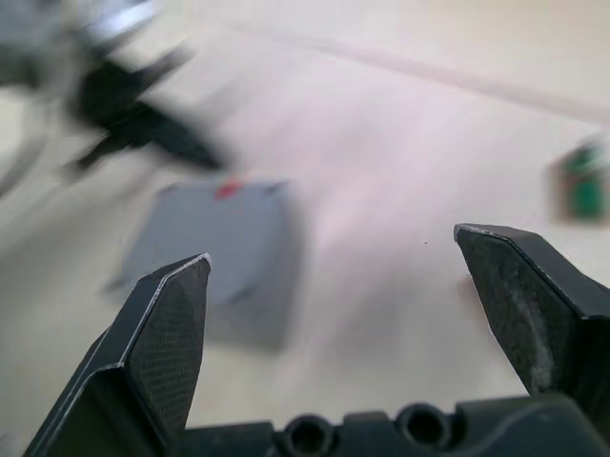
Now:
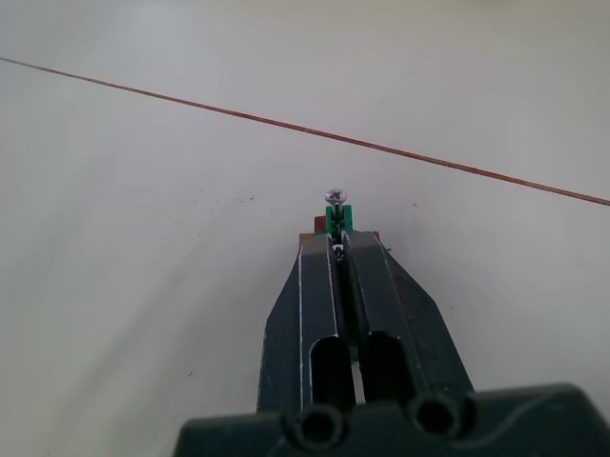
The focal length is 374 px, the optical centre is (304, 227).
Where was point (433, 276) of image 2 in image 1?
out of view
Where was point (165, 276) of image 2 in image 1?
[439, 209]
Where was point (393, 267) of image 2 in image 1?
on the gripper
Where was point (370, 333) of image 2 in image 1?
on the gripper
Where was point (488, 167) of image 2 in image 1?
out of view
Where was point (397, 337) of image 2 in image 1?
on the gripper
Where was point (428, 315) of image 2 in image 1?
on the gripper
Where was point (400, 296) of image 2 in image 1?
on the gripper
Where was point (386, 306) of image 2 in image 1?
on the gripper
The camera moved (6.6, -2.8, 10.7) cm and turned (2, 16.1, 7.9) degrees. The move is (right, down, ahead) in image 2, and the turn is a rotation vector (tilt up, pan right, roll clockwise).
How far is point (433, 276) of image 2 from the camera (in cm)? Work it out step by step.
In image 1: out of view, so can't triangulate
Depth ≈ 12.2 cm
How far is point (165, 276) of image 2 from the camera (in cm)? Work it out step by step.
In image 1: (439, 209)
Lens distortion: small
Without the rotation = (439, 209) rotated by (-2, -16.1, -7.9) degrees = (326, 212)
Parallax in x = 326 - 165 = 161 px
Pixels from centre = 326 - 304 = 22 px
Depth = (focal length * move right - pixels from centre * move ahead) / parallax = (374 * 6.6 - 22 * 10.7) / 161 = (2468.4 - 235.4) / 161 = 2233 / 161 = 13.9 cm
